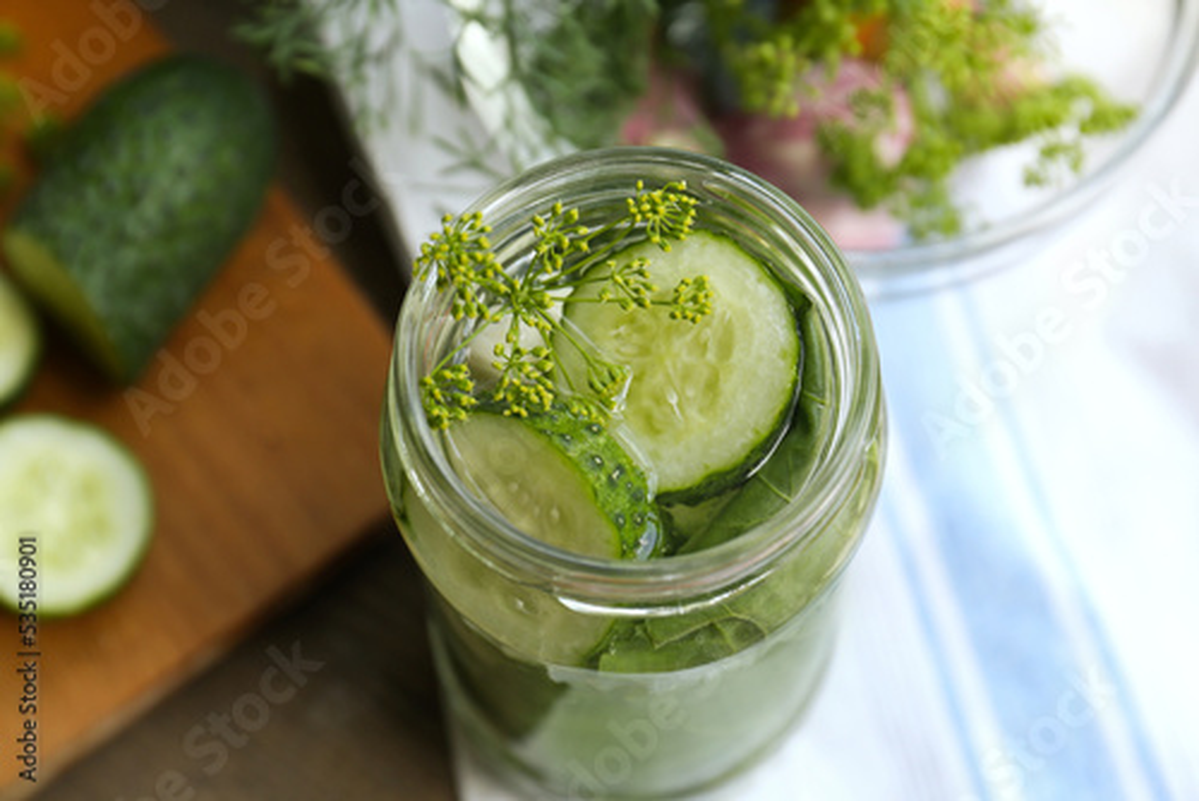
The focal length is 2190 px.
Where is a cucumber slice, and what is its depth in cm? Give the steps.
Pixel: (699, 365)
Edges: (672, 245), (722, 490)
Span in pixels = √((722 − 672)² + (490 − 245)²) = 250 px
Real span ≈ 4.0 cm
Depth = focal length × real span ÷ span in pixels = 2190 × 4.0 ÷ 250 = 35.0 cm
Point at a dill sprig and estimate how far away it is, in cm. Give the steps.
Pixel: (545, 293)
Edges: (420, 384), (694, 219)
Span in pixels = √((694 − 420)² + (384 − 219)²) = 320 px
Real span ≈ 5.1 cm
Depth = focal length × real span ÷ span in pixels = 2190 × 5.1 ÷ 320 = 34.9 cm
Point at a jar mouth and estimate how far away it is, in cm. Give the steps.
Pixel: (672, 569)
Edges: (437, 512), (850, 272)
Span in pixels = √((850 − 437)² + (512 − 272)²) = 478 px
Real span ≈ 7.6 cm
Depth = focal length × real span ÷ span in pixels = 2190 × 7.6 ÷ 478 = 34.8 cm
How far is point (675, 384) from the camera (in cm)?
35.3
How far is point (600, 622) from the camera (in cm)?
34.9
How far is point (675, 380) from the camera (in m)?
0.353
